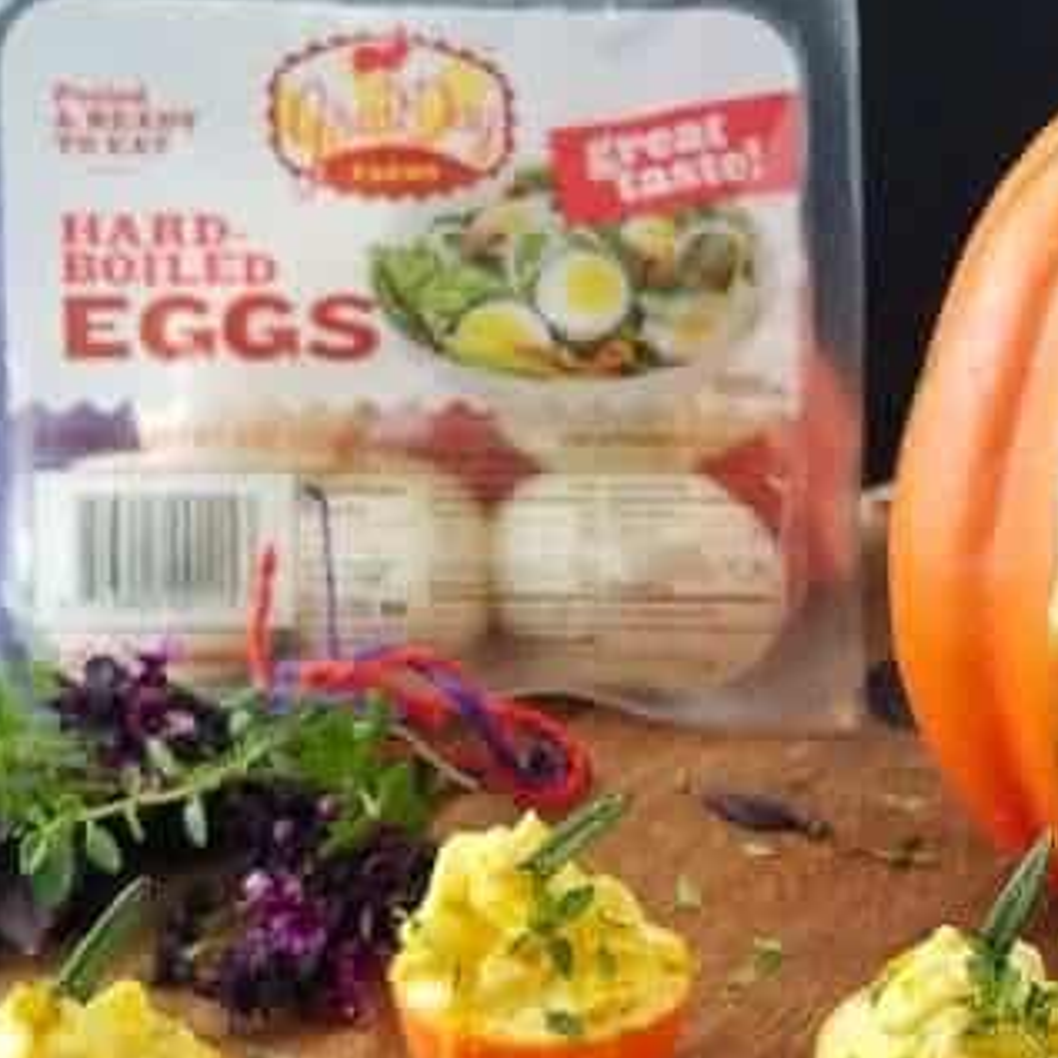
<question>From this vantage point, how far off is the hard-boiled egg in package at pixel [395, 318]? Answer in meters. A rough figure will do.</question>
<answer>0.64 meters</answer>
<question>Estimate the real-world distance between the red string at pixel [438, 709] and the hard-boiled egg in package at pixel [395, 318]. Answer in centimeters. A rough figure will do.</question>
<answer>7 centimeters</answer>
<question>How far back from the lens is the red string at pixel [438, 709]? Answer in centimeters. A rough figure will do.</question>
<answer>63 centimeters</answer>
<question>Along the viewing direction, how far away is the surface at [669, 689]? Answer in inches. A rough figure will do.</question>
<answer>26 inches</answer>
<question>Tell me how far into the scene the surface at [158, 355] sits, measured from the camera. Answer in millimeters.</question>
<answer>641 millimeters</answer>
